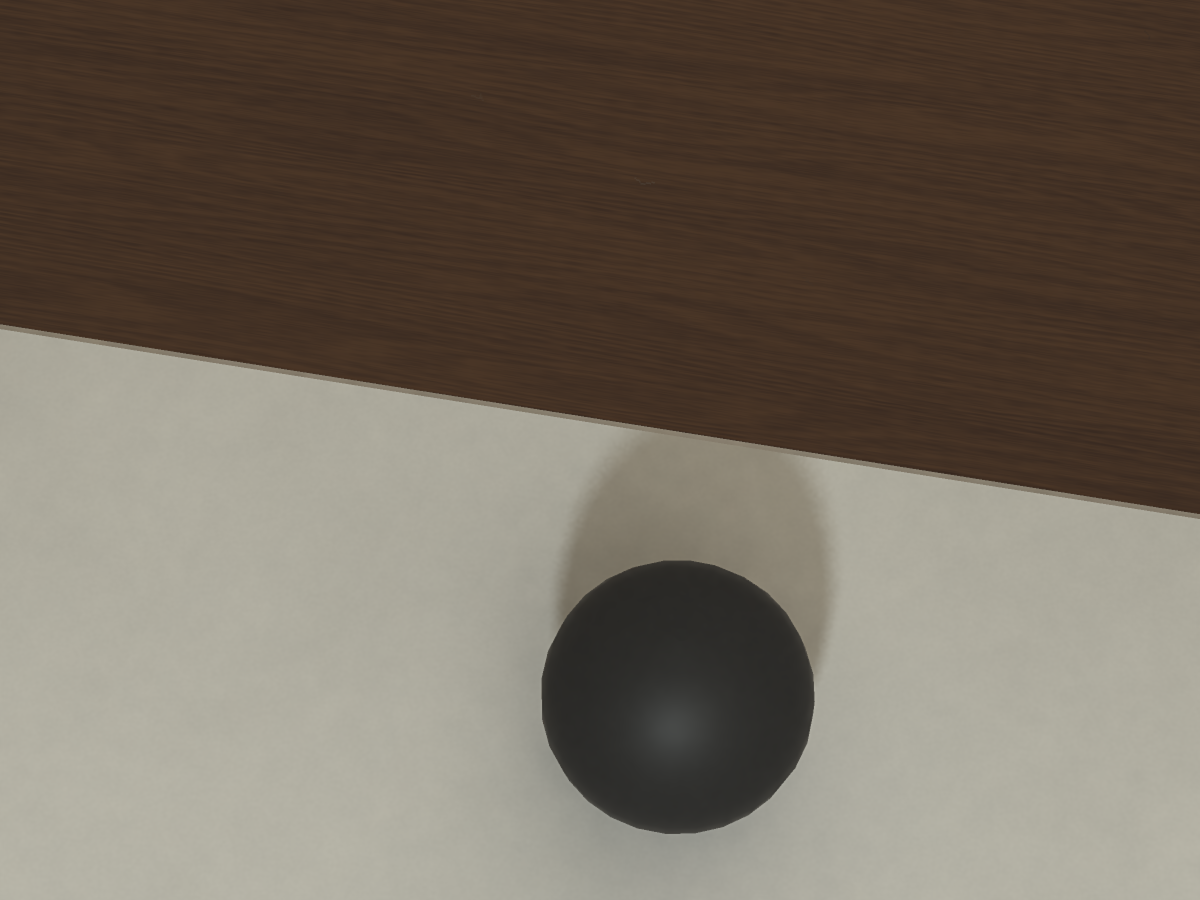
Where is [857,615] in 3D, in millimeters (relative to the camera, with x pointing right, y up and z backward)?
(39, -25, -663)

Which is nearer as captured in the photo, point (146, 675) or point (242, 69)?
point (146, 675)

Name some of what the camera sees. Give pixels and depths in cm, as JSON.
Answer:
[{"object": "ball", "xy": [677, 697], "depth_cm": 61.4}]

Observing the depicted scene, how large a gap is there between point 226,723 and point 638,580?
0.07 meters

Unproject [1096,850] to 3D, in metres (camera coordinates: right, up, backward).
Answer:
(0.073, -0.059, -0.645)

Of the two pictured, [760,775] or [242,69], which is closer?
[760,775]

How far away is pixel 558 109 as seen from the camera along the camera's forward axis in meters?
1.53

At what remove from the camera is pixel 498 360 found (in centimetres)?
148.2

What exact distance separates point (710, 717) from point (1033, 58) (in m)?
0.96

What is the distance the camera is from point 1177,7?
1.56m

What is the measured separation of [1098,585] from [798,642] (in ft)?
0.20

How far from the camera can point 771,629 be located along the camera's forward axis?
0.62 m

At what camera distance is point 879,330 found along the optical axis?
149.0cm

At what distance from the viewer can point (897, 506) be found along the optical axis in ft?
2.21

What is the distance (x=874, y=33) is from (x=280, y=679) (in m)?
0.92

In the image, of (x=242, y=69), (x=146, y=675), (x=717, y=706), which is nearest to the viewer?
(x=717, y=706)

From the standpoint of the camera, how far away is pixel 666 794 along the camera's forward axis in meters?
0.62

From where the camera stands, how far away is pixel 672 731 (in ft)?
2.02
